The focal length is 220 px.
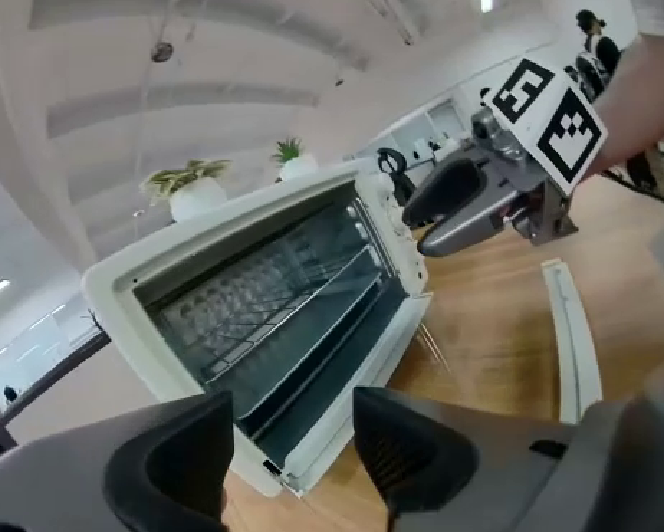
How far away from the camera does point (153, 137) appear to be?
7.812ft

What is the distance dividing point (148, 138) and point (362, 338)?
13.068 ft

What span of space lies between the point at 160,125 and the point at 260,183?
3653 millimetres

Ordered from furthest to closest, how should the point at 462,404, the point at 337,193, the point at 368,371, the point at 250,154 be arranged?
the point at 250,154 → the point at 337,193 → the point at 368,371 → the point at 462,404

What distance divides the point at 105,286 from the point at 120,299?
0.043ft

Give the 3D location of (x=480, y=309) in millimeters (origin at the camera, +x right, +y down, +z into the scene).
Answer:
(215, 58, 286)

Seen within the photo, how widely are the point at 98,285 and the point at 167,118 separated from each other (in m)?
3.850

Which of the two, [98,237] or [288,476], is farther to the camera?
[98,237]

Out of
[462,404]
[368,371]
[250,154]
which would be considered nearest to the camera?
[462,404]

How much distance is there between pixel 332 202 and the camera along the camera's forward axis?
1.158 feet

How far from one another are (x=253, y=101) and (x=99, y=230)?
386.3 centimetres

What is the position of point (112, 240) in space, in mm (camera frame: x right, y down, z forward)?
(-4639, -667, 3261)

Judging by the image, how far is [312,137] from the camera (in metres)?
5.191

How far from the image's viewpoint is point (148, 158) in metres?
2.639

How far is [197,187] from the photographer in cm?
18.2

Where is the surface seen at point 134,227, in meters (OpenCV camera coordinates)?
(-4.272, -0.952, 3.584)

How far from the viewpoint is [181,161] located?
332.9cm

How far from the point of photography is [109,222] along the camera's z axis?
2.851 metres

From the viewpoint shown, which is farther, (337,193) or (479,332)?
(337,193)

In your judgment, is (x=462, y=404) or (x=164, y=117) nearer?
(x=462, y=404)

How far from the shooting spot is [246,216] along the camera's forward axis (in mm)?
182

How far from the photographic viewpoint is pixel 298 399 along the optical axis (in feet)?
0.803

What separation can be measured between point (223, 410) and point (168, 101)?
3.792 m
